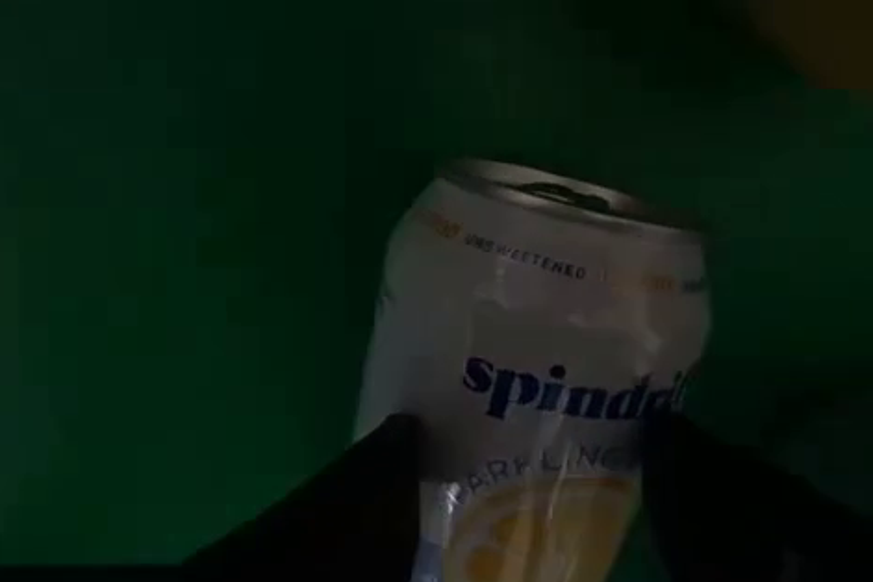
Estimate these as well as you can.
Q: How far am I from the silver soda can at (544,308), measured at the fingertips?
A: ~2.7 cm
